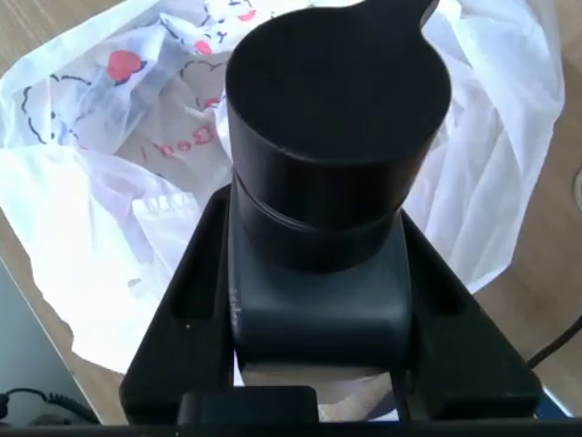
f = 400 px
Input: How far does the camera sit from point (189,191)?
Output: About 286 mm
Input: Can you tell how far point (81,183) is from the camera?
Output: About 195 mm
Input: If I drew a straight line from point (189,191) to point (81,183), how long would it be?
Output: About 96 mm
